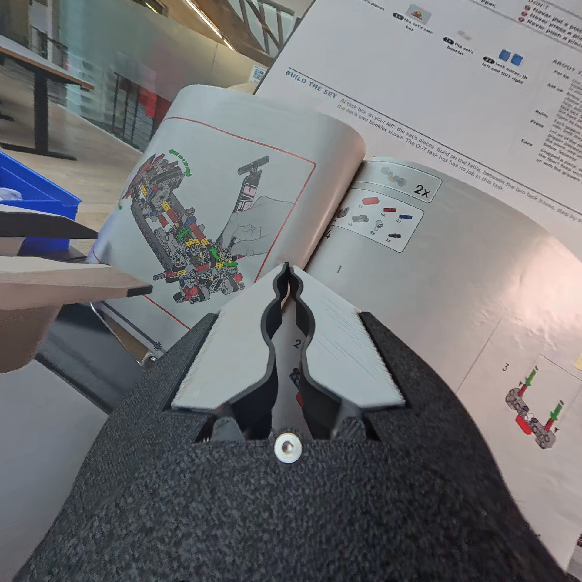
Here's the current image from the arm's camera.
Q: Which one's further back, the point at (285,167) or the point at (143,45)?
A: The point at (143,45)
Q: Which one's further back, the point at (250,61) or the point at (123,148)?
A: The point at (123,148)
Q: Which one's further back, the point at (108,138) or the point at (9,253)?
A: The point at (108,138)
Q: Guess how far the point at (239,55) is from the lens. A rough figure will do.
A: 3.3 m
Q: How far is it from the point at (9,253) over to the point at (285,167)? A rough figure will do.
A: 0.2 m
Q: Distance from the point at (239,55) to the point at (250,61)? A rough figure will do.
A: 0.2 m
